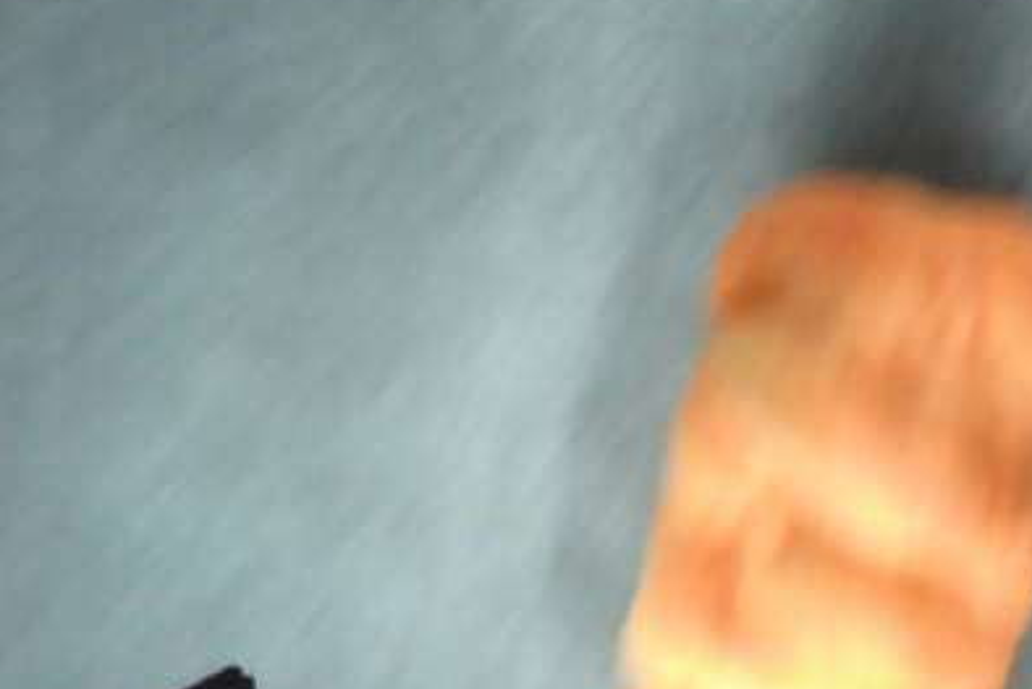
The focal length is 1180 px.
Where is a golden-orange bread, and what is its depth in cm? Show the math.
Position in the image: (891, 402)
Endpoints: (653, 530), (1026, 625)
Size in pixels = √((1026 - 653)² + (625 - 530)²) = 385 px
Real size ≈ 5.4 cm
Depth = focal length × real size / size in pixels = 1180 × 5.4 / 385 = 16.6 cm
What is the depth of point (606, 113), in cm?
20.3
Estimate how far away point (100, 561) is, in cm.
24.4
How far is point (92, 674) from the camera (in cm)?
24.7
